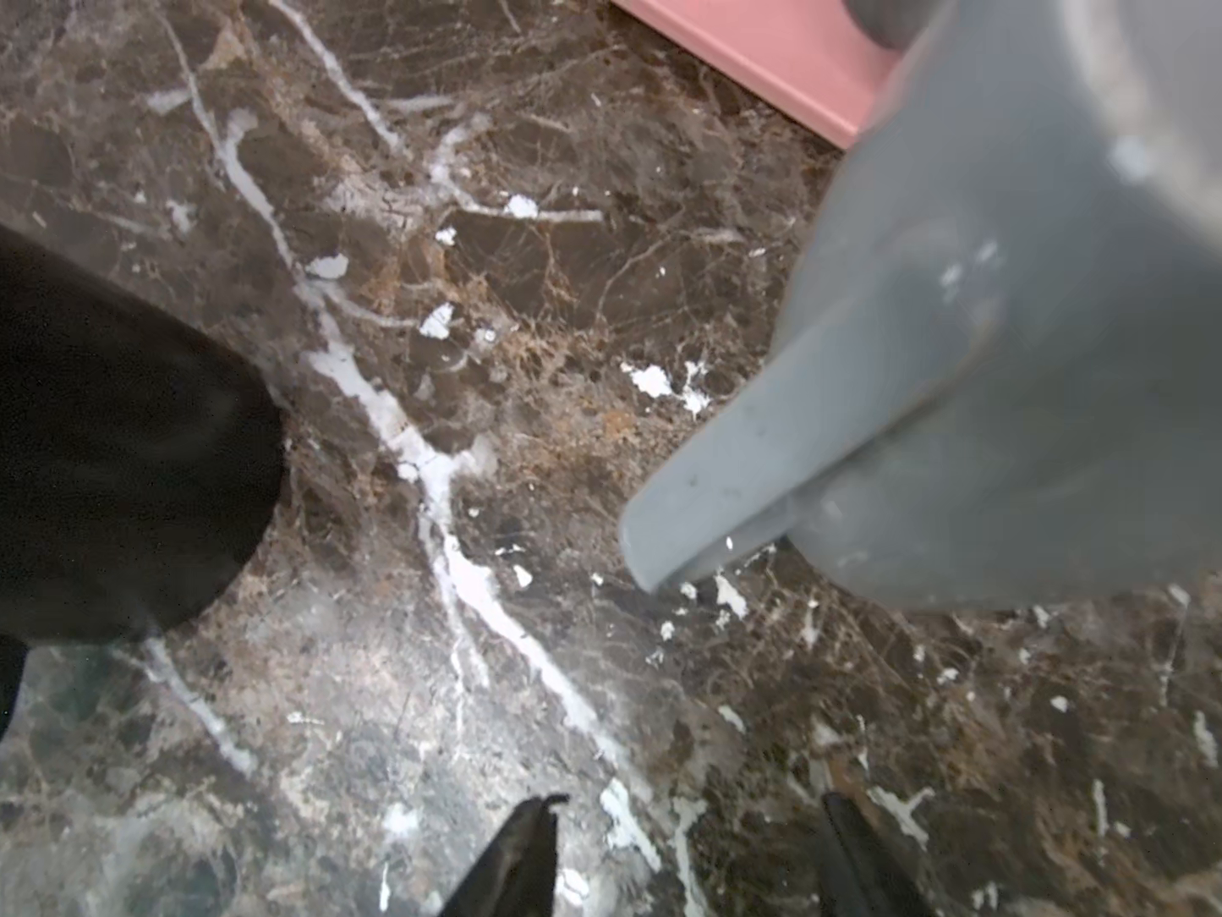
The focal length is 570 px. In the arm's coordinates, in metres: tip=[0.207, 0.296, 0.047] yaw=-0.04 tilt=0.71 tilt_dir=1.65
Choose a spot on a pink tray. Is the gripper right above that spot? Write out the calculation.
Pink tray: pixel (789, 47)
Going straight down, the gripper lands at: (695, 777)
Error right in the image: about 0.029 m
Error up in the image: about 0.182 m
Image right, in the arm's axes = (cos(yaw), sin(yaw)) = (cos(-0.04), sin(-0.04)) = (0.999, -0.040)
Image up, in the arm's axes = (-sin(yaw), cos(yaw)) = (0.040, 0.999)
Move = error right * image right + error up * image up = 0.029 * (0.999, -0.040) + 0.182 * (0.040, 0.999) = (0.036, 0.181) m
New position = tip + move = (0.207, 0.296) + (0.036, 0.181) = (0.243, 0.477) m
Distance to move = sqrt(0.036^2 + 0.181^2) = 0.185 m
Lined up (within 0.02 m)? 0.185 >= 0.02, so no
